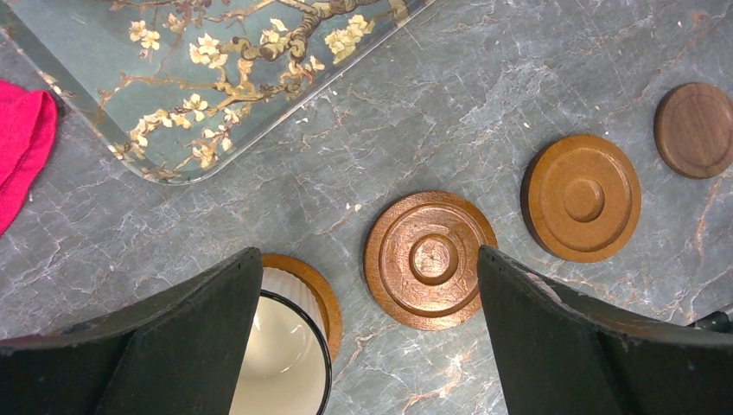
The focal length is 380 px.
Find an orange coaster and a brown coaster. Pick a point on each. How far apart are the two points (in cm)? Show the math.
Orange coaster: at (581, 189), depth ~ 32.0 cm
Brown coaster: at (431, 231), depth ~ 29.6 cm
Difference in the image plane ~ 13.7 cm
Depth difference = 32.0 - 29.6 = 2.4 cm
Total distance = sqrt(difference in the image plane**2 + depth difference**2) = sqrt(13.7**2 + 2.4**2) = 13.9 cm
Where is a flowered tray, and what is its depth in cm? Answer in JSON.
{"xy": [184, 73], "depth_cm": 27.0}
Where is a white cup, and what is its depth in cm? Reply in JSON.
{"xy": [283, 384], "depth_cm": 24.8}
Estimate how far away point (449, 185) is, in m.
0.31
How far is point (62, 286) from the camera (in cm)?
25.8
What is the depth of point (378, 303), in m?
0.29
